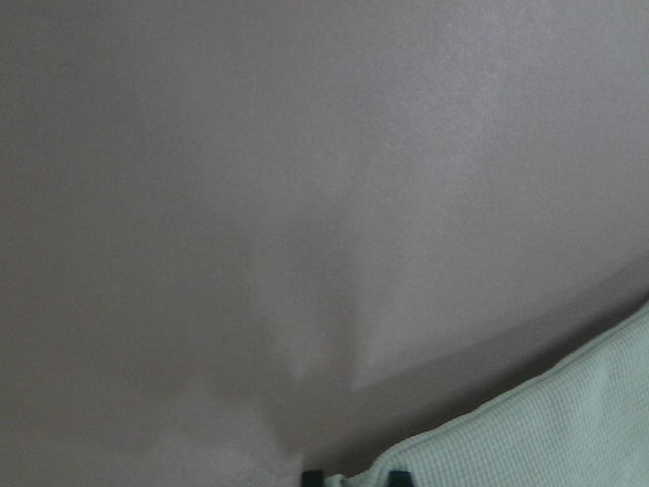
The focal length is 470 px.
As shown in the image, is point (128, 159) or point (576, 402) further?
point (576, 402)

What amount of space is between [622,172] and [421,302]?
110mm

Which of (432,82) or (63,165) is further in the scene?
(432,82)

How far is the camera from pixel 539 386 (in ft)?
0.56

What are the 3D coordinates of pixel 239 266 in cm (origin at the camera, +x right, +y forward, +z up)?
(-2.8, 15.5, -0.7)

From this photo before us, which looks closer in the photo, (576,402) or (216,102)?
(216,102)

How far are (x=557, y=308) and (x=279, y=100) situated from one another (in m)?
0.14

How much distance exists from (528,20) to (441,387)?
145 mm

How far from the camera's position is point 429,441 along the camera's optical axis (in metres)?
0.16

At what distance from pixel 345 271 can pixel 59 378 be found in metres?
0.10

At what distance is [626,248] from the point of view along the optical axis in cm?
20.6

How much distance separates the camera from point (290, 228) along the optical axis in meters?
0.16

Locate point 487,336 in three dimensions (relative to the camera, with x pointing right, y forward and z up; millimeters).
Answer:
(64, 186, -36)

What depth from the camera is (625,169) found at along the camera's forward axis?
0.668ft

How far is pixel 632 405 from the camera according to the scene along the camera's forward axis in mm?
190

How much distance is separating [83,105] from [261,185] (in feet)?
0.19

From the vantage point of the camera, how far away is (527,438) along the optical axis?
16.7 centimetres

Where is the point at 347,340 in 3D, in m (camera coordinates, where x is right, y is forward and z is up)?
(0.008, 0.168, -0.034)

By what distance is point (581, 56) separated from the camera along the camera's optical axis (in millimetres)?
192

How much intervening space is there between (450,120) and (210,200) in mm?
93

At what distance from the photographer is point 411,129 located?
0.17 metres
